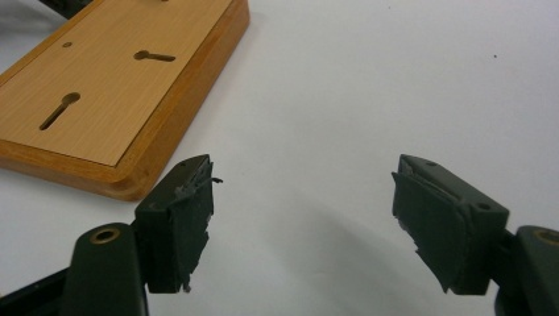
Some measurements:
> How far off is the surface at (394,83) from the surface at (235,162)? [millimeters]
111 millimeters
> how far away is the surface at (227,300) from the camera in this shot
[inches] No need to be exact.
5 inches
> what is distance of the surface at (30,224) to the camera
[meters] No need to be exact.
0.14 meters
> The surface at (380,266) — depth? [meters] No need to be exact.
0.12 meters
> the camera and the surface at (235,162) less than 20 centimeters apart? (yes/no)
yes
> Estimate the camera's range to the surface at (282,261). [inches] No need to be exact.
5 inches
